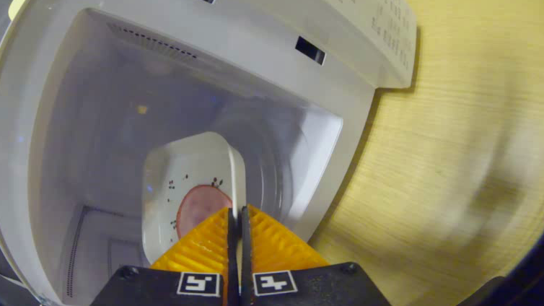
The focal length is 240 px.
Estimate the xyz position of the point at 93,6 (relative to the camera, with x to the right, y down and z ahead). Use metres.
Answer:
(-0.075, -0.070, 0.057)

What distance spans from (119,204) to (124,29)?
382 mm

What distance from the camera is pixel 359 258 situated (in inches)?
6.46

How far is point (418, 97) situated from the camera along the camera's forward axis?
0.159m

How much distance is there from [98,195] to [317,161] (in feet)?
1.281

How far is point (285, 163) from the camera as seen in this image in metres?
0.200

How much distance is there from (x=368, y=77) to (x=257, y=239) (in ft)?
0.476

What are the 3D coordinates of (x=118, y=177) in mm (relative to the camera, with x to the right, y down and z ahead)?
(-275, 61, 353)

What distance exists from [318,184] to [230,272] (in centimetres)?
10.6

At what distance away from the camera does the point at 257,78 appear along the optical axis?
4.78 inches

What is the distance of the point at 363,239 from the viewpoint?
0.168 m

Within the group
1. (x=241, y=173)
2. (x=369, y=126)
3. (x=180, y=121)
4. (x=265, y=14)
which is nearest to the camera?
(x=265, y=14)

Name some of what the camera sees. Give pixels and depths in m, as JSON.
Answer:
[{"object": "dish", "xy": [191, 179], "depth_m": 0.180}]

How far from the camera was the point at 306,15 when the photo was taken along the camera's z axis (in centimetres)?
10.0

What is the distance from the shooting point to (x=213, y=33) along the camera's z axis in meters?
0.095

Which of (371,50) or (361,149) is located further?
(361,149)

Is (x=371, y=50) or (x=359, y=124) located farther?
(x=359, y=124)

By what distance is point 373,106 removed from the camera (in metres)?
0.193
